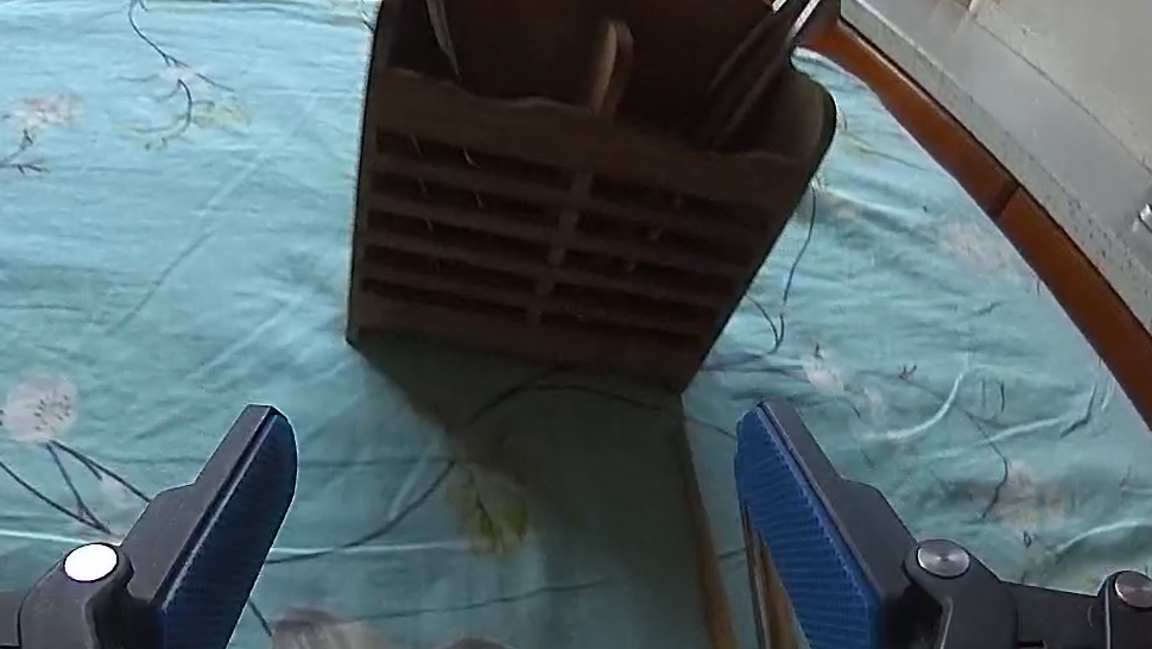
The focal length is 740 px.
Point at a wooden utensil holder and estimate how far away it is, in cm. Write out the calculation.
Pixel: (538, 230)
Endpoints: (359, 156), (768, 250)
Span in pixels = √((768 - 359)² + (250 - 156)²) = 420 px
True span ≈ 15.3 cm
Depth = focal length × true span / span in pixels = 740 × 15.3 / 420 = 27.0 cm
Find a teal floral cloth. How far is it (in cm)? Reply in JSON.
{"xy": [76, 240], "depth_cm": 29.5}
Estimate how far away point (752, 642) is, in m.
0.227
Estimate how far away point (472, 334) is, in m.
0.297
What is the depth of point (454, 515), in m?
0.246
